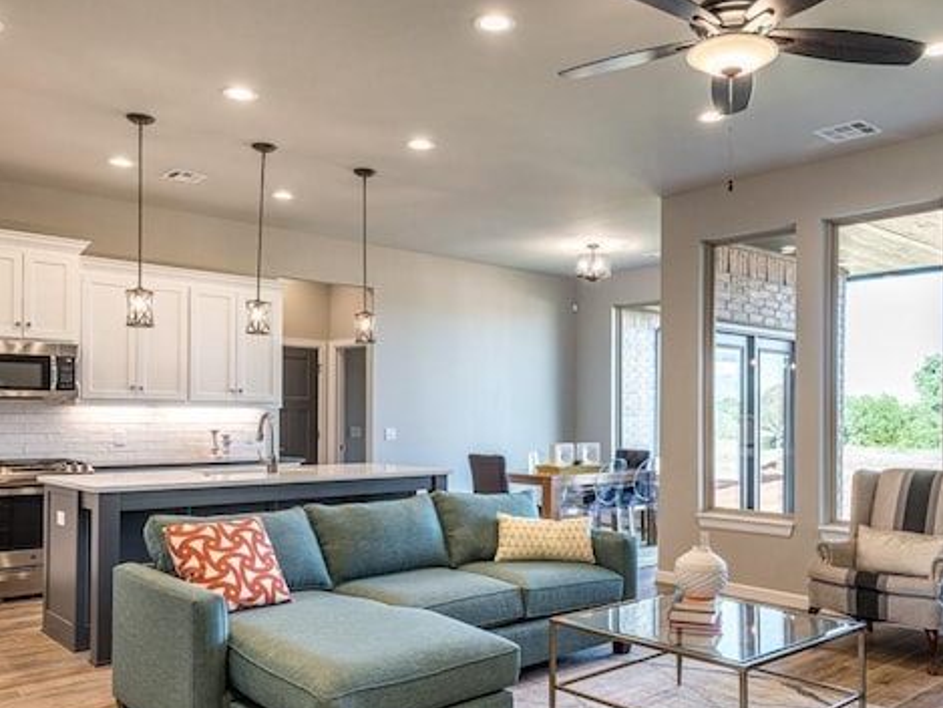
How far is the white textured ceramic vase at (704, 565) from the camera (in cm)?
352.3
